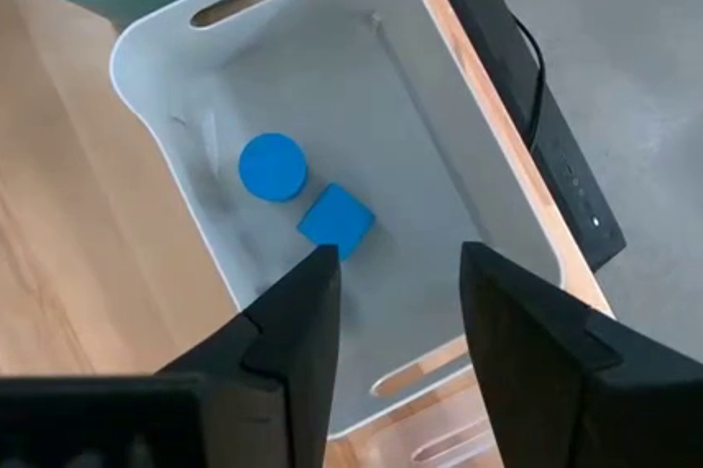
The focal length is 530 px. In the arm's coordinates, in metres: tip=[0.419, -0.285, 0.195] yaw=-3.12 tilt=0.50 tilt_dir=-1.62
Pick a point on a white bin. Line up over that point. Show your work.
White bin: at (362, 123)
Where the gripper would land: (361, 253)
Error right in the image: about 0.001 m
Error up in the image: about 0.075 m
Image right, in the arm's axes = (cos(yaw), sin(yaw)) = (cos(-3.12), sin(-3.12)) = (-1.000, -0.022)
Image up, in the arm's axes = (-sin(yaw), cos(yaw)) = (0.022, -1.000)
Move = error right * image right + error up * image up = 0.001 * (-1.000, -0.022) + 0.075 * (0.022, -1.000) = (0.001, -0.075) m
New position = tip + move = (0.419, -0.285) + (0.001, -0.075) = (0.420, -0.360) m
Distance to move = sqrt(0.001^2 + (-0.075)^2) = 0.075 m
Lined up already (within 0.02 m)? 0.075 >= 0.02, so no
